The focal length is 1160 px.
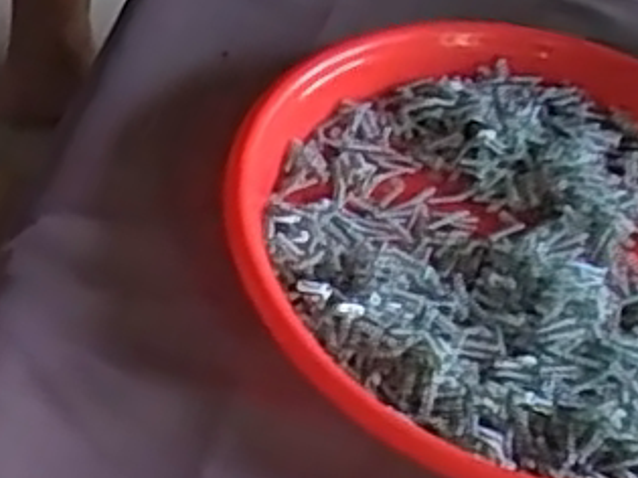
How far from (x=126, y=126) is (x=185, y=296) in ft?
0.317

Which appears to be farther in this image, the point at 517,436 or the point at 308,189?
the point at 308,189

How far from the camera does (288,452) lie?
39.4cm

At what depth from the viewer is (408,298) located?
1.416 ft

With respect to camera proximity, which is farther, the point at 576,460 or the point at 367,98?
the point at 367,98

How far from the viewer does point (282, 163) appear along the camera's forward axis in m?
0.478

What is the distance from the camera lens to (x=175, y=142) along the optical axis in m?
0.482

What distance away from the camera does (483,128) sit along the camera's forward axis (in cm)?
49.9

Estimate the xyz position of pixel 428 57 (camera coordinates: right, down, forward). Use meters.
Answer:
(0.048, -0.081, 0.520)

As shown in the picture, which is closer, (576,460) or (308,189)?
(576,460)

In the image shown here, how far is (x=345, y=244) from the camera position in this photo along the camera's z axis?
1.470 ft

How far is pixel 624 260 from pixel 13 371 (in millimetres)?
240

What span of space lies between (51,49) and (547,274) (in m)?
0.791

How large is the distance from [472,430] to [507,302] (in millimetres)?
58

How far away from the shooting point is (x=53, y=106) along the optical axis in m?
1.151

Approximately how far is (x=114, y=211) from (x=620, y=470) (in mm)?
204

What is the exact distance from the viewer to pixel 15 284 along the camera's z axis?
42.0 cm

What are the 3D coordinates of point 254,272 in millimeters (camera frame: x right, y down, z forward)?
(-24, 12, 415)

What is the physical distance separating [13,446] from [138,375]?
1.98 inches

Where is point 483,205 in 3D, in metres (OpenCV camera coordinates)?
(0.066, -0.014, 0.485)

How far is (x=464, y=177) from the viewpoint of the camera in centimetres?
48.9
